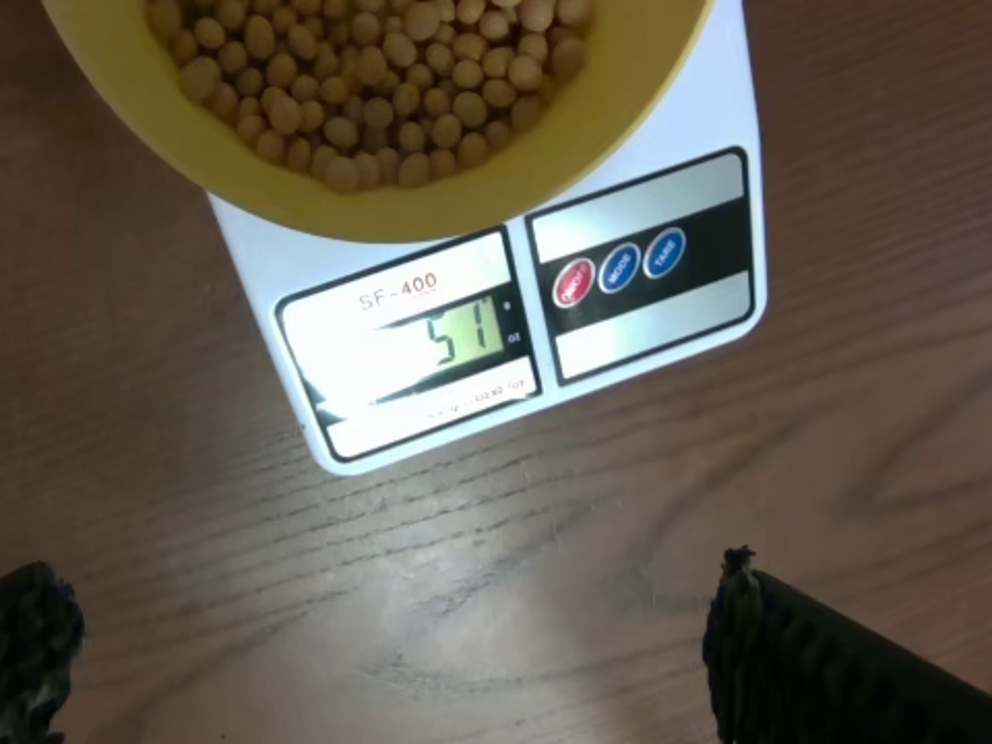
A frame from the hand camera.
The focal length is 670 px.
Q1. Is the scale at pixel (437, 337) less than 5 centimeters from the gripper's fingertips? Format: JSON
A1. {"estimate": false}

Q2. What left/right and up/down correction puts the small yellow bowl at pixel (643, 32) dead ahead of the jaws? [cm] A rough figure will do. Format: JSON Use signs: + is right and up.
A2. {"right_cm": 5, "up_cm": 7}

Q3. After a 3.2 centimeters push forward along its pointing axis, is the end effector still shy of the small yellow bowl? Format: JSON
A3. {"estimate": true}

